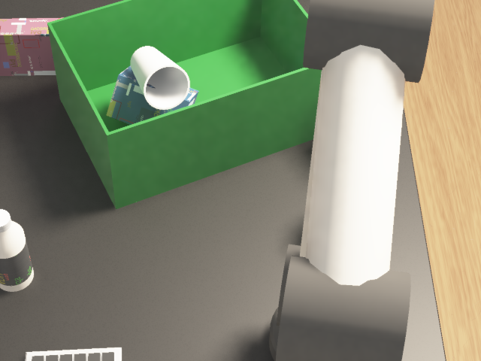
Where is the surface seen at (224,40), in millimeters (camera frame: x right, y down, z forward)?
(-28, -246, 1771)

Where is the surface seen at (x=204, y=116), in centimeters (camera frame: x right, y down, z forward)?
(-5.3, -9.5, 148.9)

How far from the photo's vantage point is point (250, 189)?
5.202ft

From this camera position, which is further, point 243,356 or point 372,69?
point 243,356

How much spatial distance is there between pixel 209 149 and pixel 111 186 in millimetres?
160

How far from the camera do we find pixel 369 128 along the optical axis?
0.959 m

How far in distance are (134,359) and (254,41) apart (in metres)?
0.662

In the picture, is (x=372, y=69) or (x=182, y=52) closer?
(x=372, y=69)

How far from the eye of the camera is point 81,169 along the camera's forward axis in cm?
160.4

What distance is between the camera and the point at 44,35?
1.666m

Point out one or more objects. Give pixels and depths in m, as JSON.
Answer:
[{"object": "cup", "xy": [162, 80], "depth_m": 1.578}]

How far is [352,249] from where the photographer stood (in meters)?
0.951

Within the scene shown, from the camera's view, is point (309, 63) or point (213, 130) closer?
point (309, 63)

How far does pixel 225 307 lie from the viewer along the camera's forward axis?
4.742 ft

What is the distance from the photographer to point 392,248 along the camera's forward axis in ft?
4.979

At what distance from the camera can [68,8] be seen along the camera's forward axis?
1.848 m

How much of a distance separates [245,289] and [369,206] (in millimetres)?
540

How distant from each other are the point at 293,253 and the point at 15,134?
593 mm
